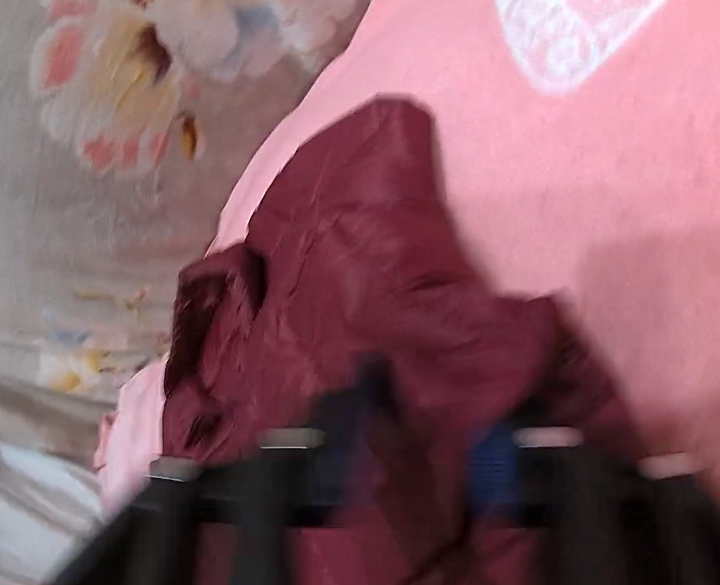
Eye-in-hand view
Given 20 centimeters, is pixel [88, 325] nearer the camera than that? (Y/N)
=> N
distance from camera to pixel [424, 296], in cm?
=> around 13.0 centimeters
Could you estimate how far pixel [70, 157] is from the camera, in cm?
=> around 32.9 centimeters
